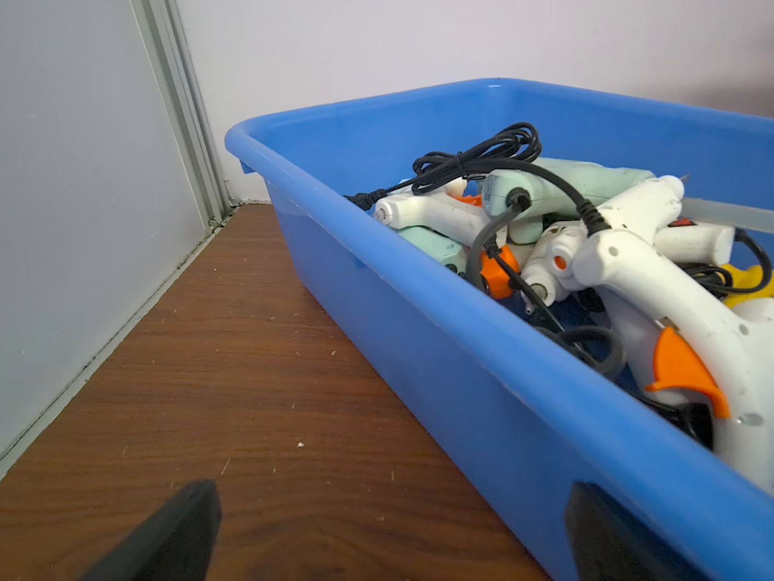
<question>fingertips—the white glue gun at (x=728, y=354) distance? Answer in a sentence.</question>
<answer>The straight-line distance between the gripper tips and the white glue gun at (x=728, y=354) is 14.5 centimeters.</answer>
